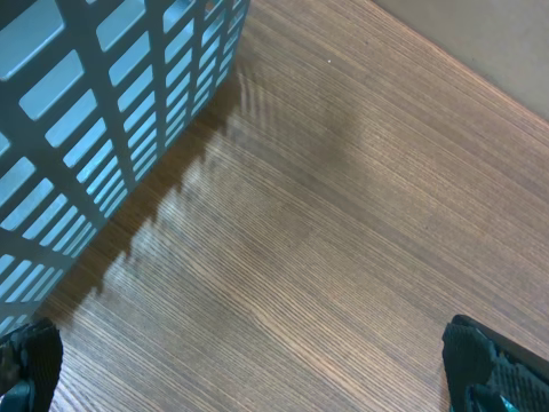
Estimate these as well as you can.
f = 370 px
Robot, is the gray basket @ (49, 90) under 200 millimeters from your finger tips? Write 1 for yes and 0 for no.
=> 1
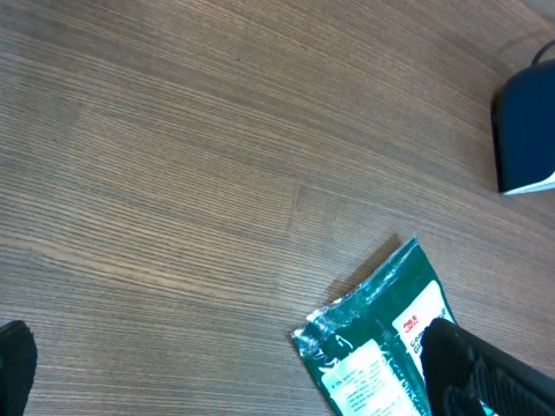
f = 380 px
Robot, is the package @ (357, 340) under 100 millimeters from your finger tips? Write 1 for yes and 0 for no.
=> 0
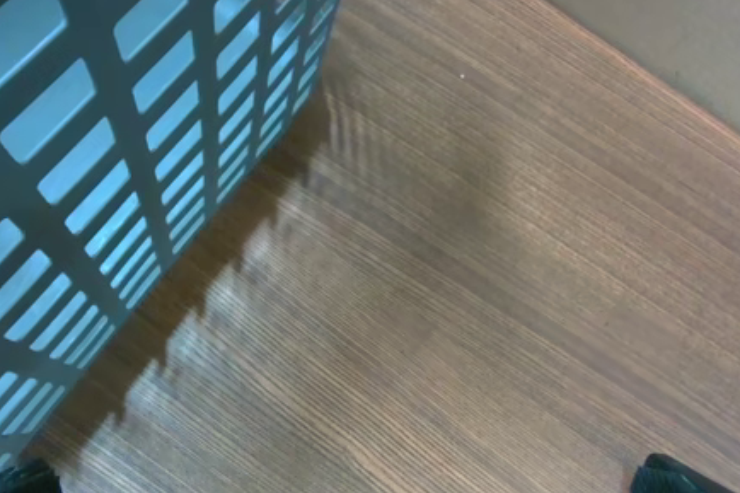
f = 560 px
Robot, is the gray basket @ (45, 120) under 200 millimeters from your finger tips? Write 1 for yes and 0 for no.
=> 1
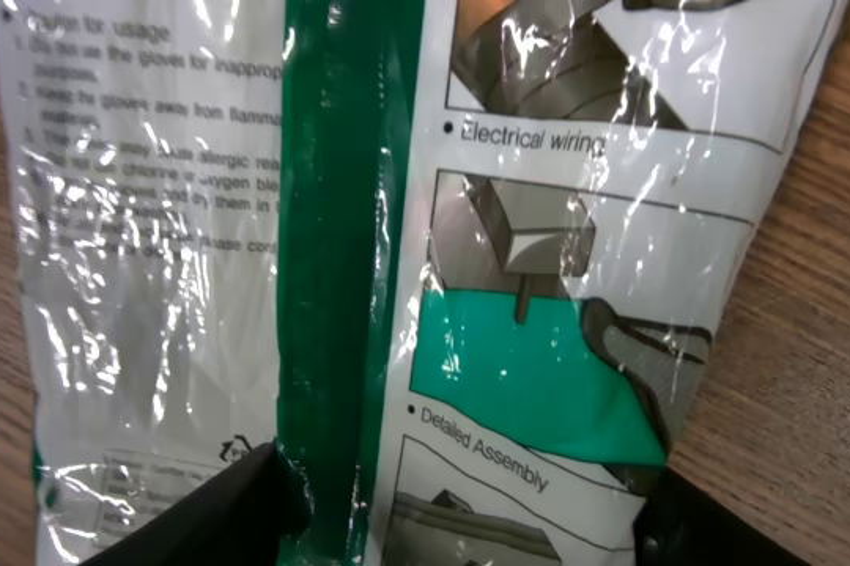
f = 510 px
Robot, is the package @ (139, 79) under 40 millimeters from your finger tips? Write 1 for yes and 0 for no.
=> 0
